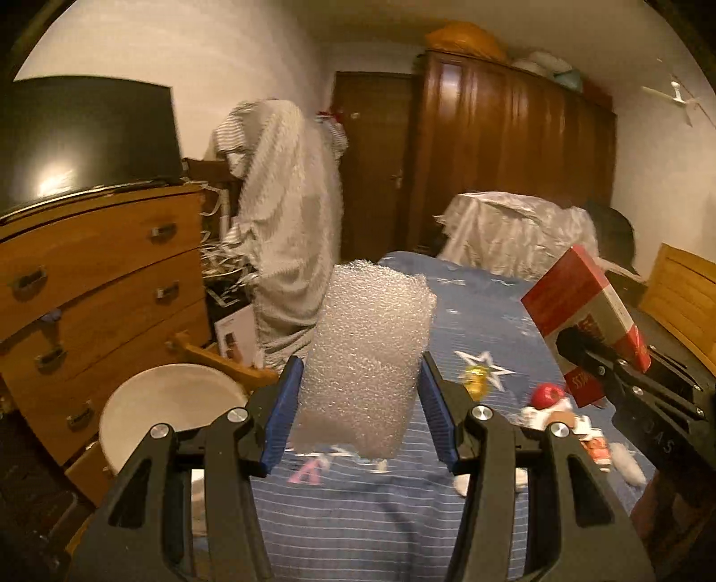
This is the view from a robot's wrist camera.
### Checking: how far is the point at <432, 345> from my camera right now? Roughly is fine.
Around 62 centimeters.

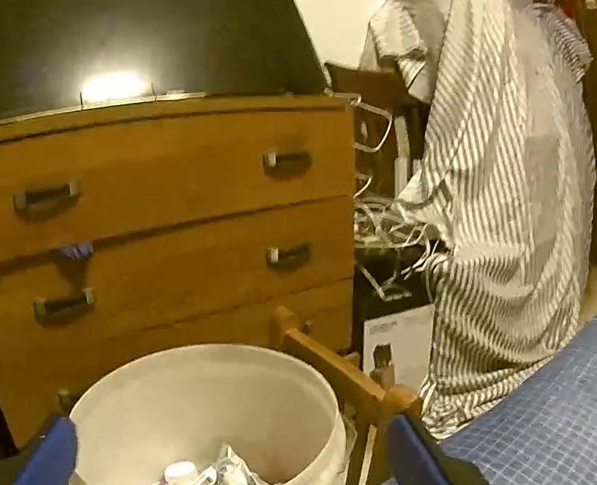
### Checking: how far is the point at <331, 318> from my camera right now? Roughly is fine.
Around 97 centimeters.

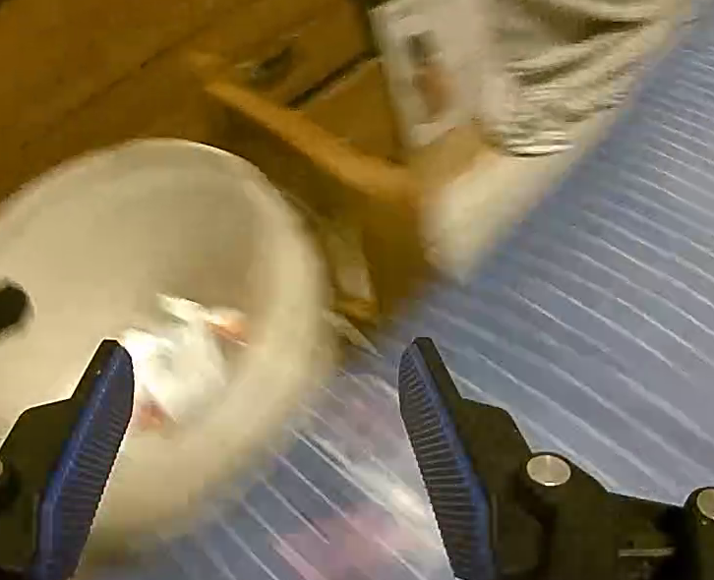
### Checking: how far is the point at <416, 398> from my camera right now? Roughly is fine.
Around 11 centimeters.

